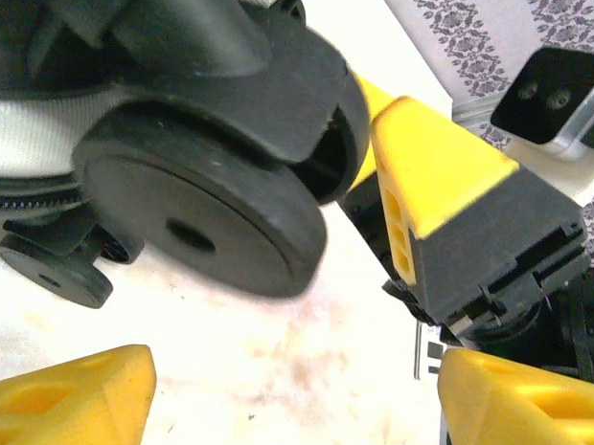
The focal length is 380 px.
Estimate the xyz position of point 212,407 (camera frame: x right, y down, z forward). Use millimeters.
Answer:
(-63, 139, 278)

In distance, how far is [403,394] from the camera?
0.491 m

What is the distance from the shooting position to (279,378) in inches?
13.06

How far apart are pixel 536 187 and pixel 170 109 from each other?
0.333 feet

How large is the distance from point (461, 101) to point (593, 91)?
679 mm

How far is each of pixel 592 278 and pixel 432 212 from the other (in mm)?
144

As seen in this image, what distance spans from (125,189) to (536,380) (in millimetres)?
88

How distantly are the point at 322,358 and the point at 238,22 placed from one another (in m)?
0.359

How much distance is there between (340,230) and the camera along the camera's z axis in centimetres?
42.6

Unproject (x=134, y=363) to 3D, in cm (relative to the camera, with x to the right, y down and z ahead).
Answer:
(-3.6, 3.1, 8.2)

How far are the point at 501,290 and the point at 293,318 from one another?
0.238 metres

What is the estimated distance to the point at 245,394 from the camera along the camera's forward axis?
303 millimetres

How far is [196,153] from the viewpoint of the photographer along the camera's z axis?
0.208ft

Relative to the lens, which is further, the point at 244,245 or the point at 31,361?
the point at 31,361

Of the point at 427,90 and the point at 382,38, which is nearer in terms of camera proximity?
the point at 382,38

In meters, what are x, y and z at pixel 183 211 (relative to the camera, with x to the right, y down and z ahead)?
(-0.022, -0.002, 0.073)

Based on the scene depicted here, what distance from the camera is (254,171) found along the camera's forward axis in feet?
0.220

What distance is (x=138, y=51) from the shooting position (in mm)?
63

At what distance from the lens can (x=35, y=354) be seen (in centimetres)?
20.1

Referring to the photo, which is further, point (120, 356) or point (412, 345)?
point (412, 345)

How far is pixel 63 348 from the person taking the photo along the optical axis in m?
0.211

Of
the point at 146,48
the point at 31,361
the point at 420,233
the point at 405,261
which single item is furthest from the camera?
the point at 31,361

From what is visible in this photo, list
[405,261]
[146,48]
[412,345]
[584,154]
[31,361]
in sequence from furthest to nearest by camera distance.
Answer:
[412,345] → [31,361] → [584,154] → [405,261] → [146,48]
